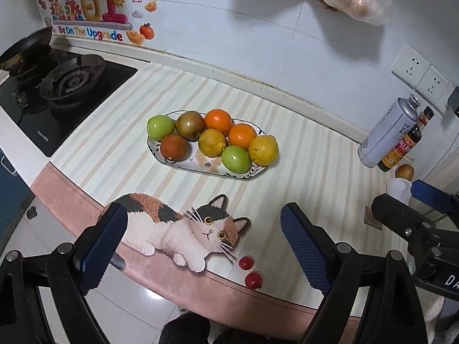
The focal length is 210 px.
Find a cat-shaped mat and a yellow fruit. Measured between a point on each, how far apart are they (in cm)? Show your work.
Cat-shaped mat: at (177, 229), depth: about 37.8 cm
Yellow fruit: at (263, 150), depth: about 40.0 cm
Offset in the image plane: about 22.5 cm
Depth offset = 40.0 - 37.8 = 2.2 cm
Straight-line distance = sqrt(offset in the image plane^2 + depth offset^2) = sqrt(22.5^2 + 2.2^2) = 22.6 cm
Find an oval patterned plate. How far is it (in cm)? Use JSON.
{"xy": [201, 168], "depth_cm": 44.1}
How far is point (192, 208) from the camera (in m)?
0.40
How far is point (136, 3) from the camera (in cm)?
53.1
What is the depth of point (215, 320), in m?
0.28
